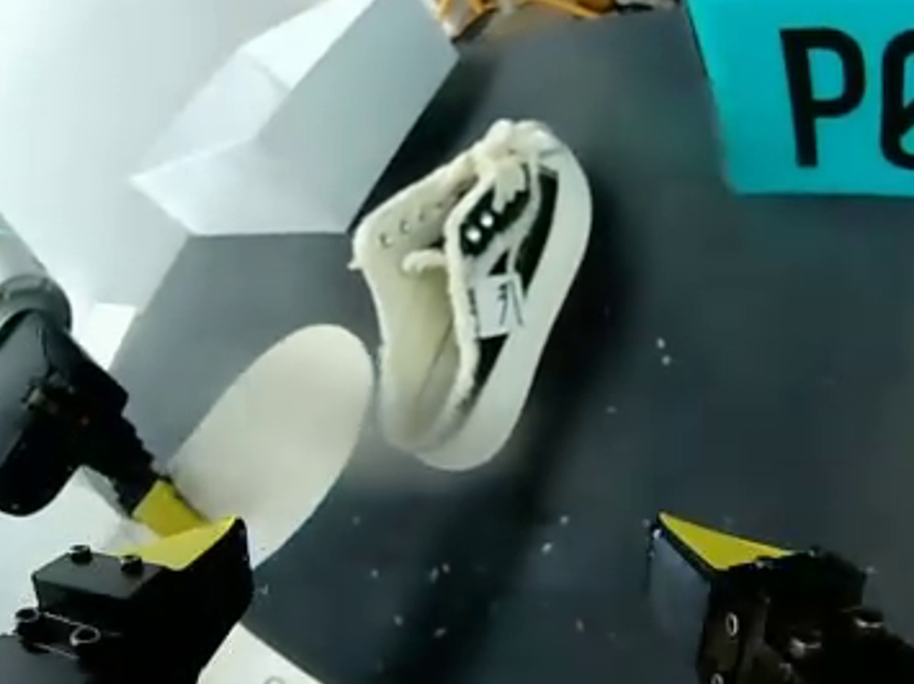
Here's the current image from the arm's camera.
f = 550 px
Operator: When the sneaker at column 464, row 281 is moved over to the white box at column 297, row 101, does it end up farther from the camera or closer to it?
A. farther
B. closer
Robot: A
Operator: Imagine someone sliding the sneaker at column 464, row 281 over to the white box at column 297, row 101. Right or left, in the image?
A. right
B. left
Robot: B
Operator: Is the sneaker at column 464, row 281 too wide to fit in the gripper, which opens to 6.9 centimetres?
A. Yes
B. No
Robot: A
Operator: From the white box at column 297, row 101, which vertical direction in the image leads to the sneaker at column 464, row 281? Pick up or down.
A. up
B. down
Robot: B
